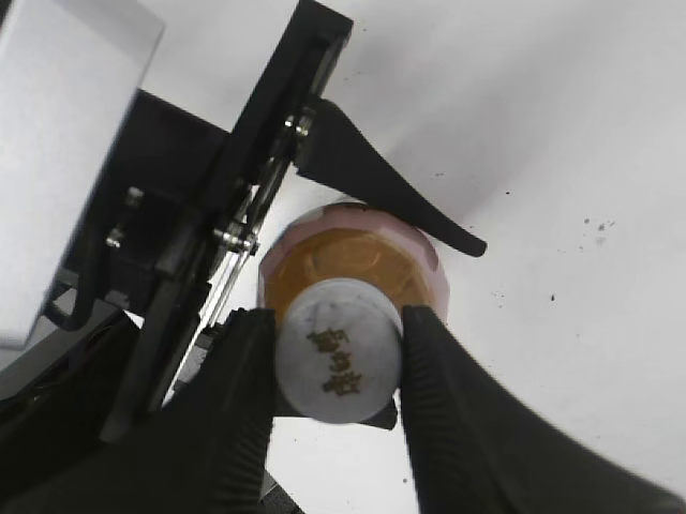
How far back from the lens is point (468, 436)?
It's about 7.1 cm away.
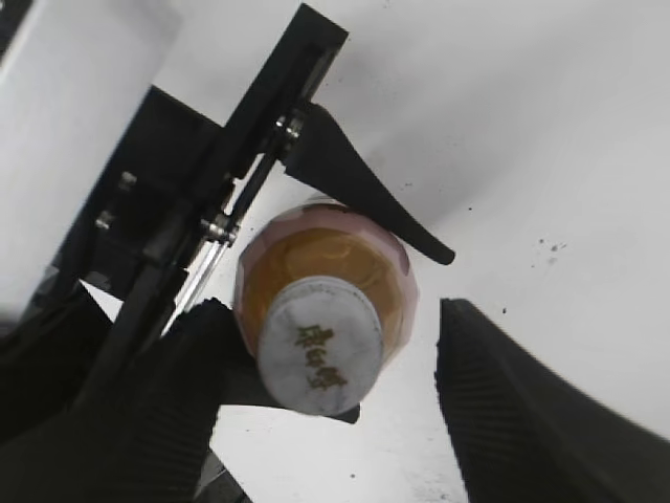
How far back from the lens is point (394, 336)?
It's about 15.4 cm away.
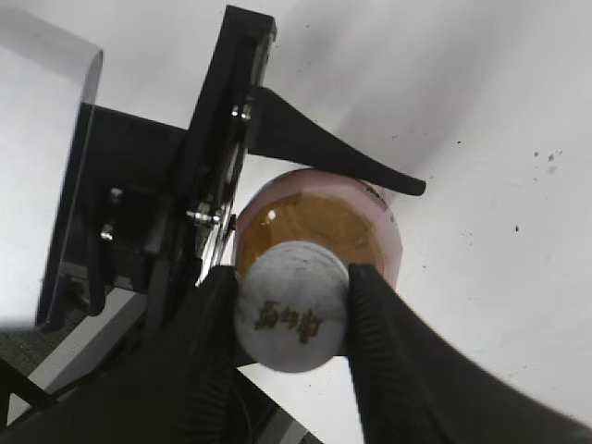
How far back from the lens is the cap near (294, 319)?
It's about 10.5 cm away.
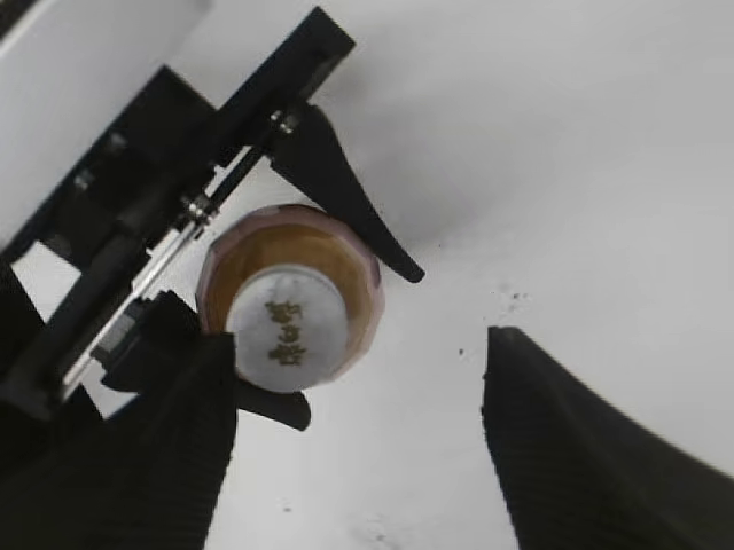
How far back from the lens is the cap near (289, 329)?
It's about 12.4 cm away.
